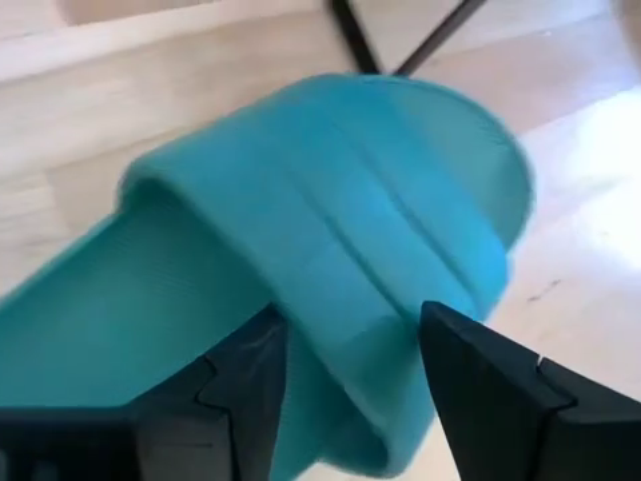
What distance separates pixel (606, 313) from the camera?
around 225 mm
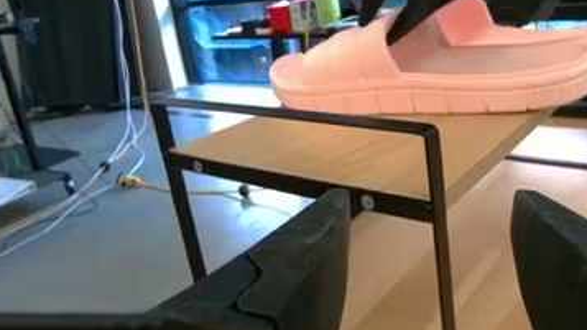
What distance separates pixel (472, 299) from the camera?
around 404 mm
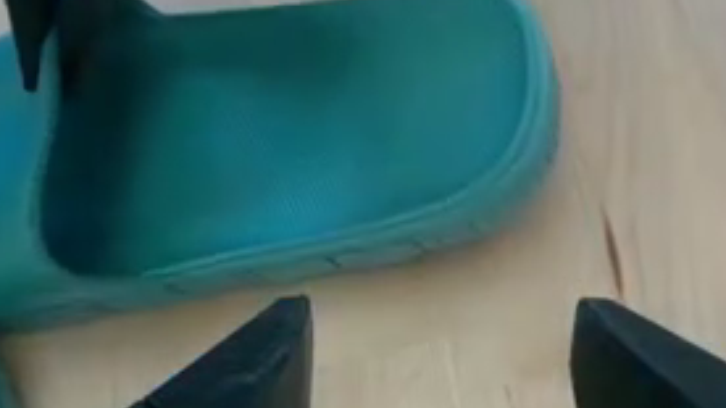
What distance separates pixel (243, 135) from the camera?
around 270 mm
